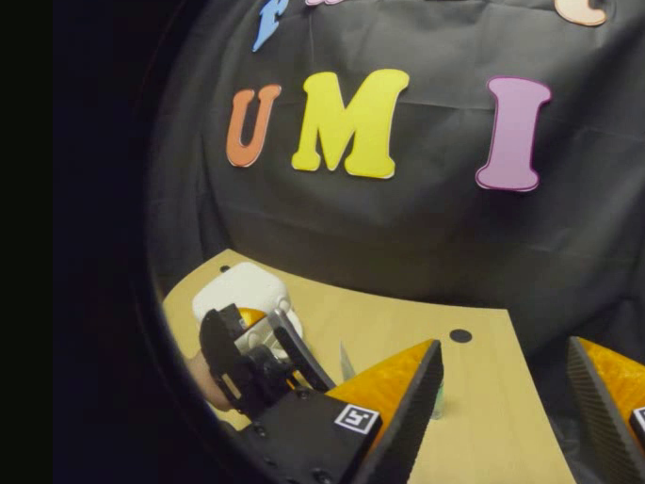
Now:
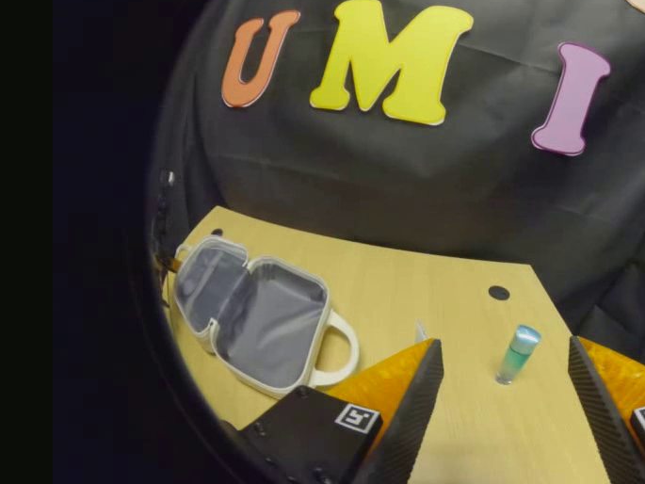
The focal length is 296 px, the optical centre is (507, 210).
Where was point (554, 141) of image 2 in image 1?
[501, 179]
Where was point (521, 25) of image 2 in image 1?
[455, 72]
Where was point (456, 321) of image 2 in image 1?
hidden
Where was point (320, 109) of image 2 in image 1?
[300, 170]
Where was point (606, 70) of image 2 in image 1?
[547, 95]
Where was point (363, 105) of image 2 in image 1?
[331, 166]
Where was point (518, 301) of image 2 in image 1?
[479, 344]
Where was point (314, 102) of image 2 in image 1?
[295, 164]
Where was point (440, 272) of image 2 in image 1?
[408, 315]
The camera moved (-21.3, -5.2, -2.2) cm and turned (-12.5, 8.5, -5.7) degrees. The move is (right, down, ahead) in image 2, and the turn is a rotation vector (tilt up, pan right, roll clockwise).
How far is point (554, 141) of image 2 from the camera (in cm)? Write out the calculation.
Match in image 1: (501, 179)
Lens distortion: too large to triangulate
Depth by eye ≈ 68.7 cm
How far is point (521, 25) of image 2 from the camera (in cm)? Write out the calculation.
Match in image 1: (455, 72)
Lens distortion: too large to triangulate
Depth by eye ≈ 55.7 cm
